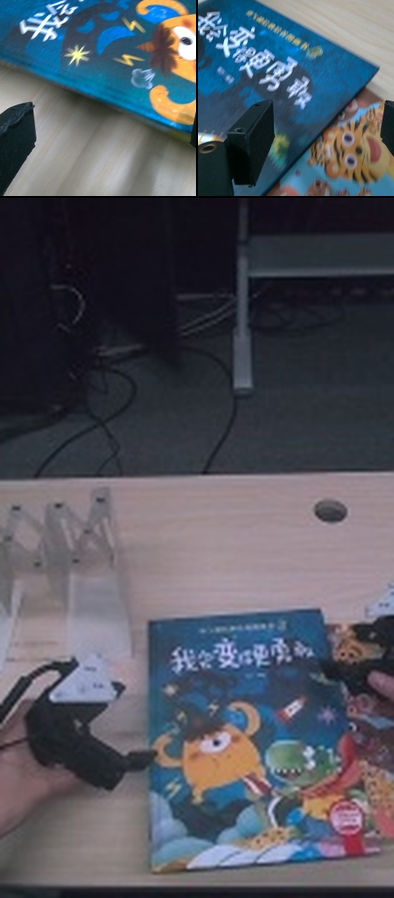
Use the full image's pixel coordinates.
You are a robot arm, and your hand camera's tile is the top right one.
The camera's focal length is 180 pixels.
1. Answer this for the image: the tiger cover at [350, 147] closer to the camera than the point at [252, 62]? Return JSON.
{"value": true}
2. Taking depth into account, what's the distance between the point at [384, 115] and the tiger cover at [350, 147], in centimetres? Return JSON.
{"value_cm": 3.9}
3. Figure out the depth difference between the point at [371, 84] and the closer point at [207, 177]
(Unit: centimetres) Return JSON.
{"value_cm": 12.5}
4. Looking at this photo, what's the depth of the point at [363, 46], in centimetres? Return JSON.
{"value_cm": 20.5}
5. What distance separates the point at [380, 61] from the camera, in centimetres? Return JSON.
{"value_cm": 19.0}
